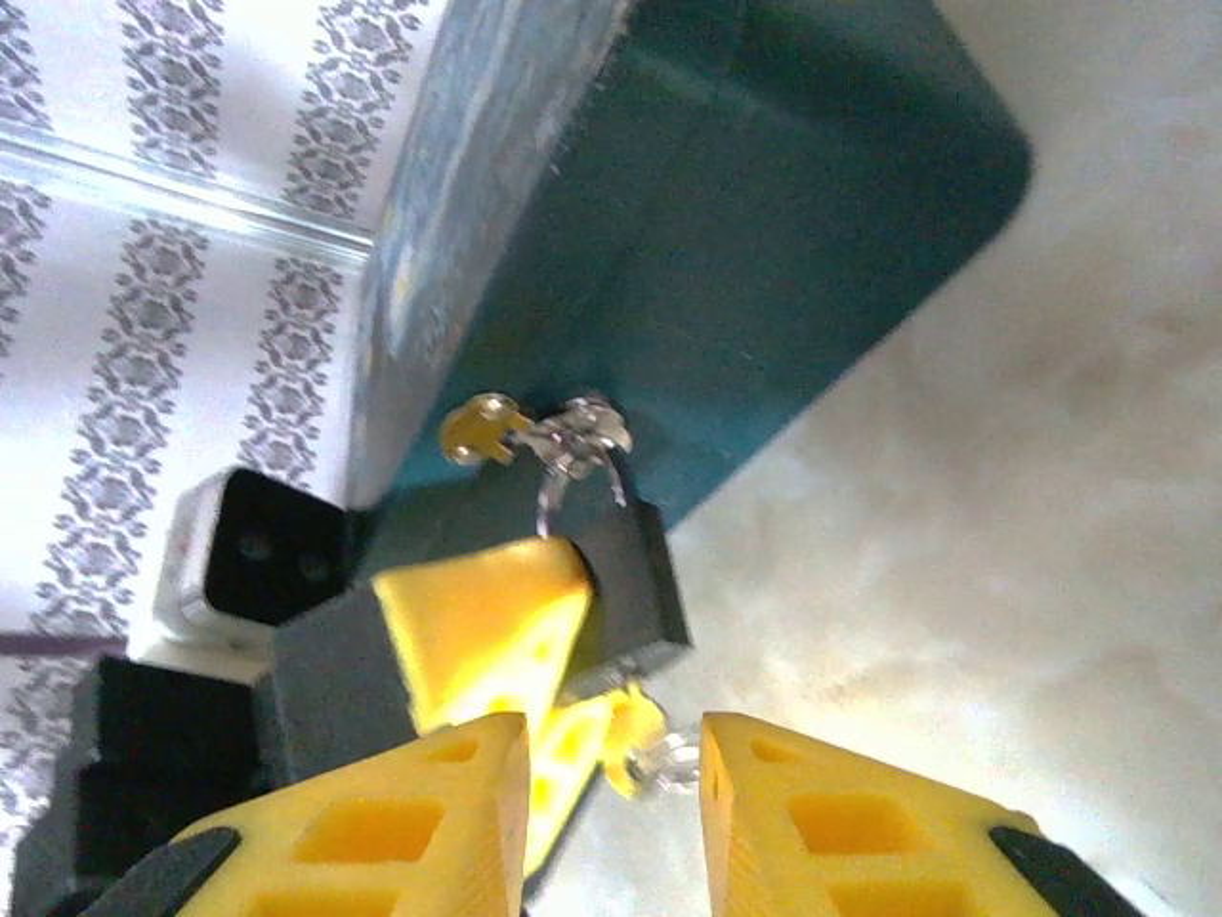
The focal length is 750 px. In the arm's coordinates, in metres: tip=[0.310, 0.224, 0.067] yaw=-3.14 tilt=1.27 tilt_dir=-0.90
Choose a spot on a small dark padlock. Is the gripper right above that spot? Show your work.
Small dark padlock: at (640, 574)
Going straight down, the gripper lands at: (939, 754)
Offset right in the picture ≈ -0.022 m
Offset up in the picture ≈ 0.030 m
Picture right, in the arm's axes = (cos(yaw), sin(yaw)) = (cos(-3.14), sin(-3.14)) = (-1.000, -0.002)
Picture up, in the arm's axes = (-sin(yaw), cos(yaw)) = (0.002, -1.000)
Move = offset right × picture right + offset up × picture up = -0.022 × (-1.000, -0.002) + 0.030 × (0.002, -1.000) = (0.022, -0.030) m
Goal = tip + move = (0.310, 0.224) + (0.022, -0.030) = (0.332, 0.194) m
Distance to move = √(0.022² + (-0.030)²) = 0.037 m
Lined up (within 0.02 m)? 0.037 ≥ 0.02, so no
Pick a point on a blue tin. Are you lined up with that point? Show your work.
Blue tin: at (764, 211)
Going straight down, the gripper lands at: (939, 754)
Offset right in the picture ≈ 0.022 m, after correcting for the viewing angle (in raw pixels, the point is left of the landing spot)
Offset up in the picture ≈ 0.073 m
Picture right, in the arm's axes = (cos(yaw), sin(yaw)) = (cos(-3.14), sin(-3.14)) = (-1.000, -0.002)
Picture up, in the arm's axes = (-sin(yaw), cos(yaw)) = (0.002, -1.000)
Move = offset right × picture right + offset up × picture up = 0.022 × (-1.000, -0.002) + 0.073 × (0.002, -1.000) = (-0.022, -0.073) m
Goal = tip + move = (0.310, 0.224) + (-0.022, -0.073) = (0.288, 0.151) m
Distance to move = √((-0.022)² + (-0.073)²) = 0.076 m
Lined up (within 0.02 m)? 0.076 ≥ 0.02, so no
